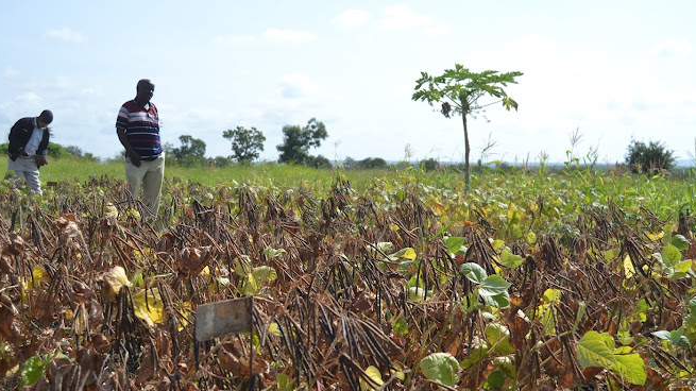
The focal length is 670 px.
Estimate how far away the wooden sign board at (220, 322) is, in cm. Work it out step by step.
Opposite edges: (194, 324), (252, 313)
Actual size ~ 11.6 cm
Size in pixels = sqrt((252 - 194)**2 + (324 - 313)**2) = 59 px
Depth = focal length * actual size / size in pixels = 670 * 11.6 / 59 = 131.7 cm
